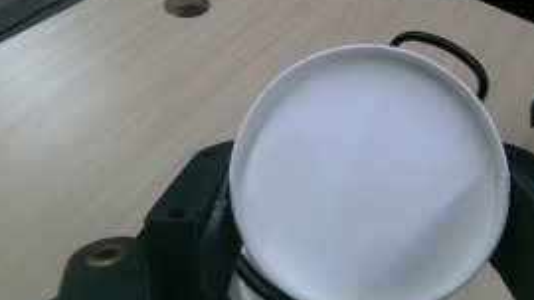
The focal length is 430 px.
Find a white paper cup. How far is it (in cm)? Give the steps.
Pixel: (370, 178)
Endpoints: (233, 208), (505, 153)
Size in the image = √((505 − 233)² + (208 − 153)²) = 278 px
Real size ≈ 5.3 cm
Distance from the camera = focal length × real size ÷ size in the image = 430 × 5.3 ÷ 278 = 8.2 cm
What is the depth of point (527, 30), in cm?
51.7
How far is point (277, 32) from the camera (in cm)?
45.8
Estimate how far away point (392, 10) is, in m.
0.51
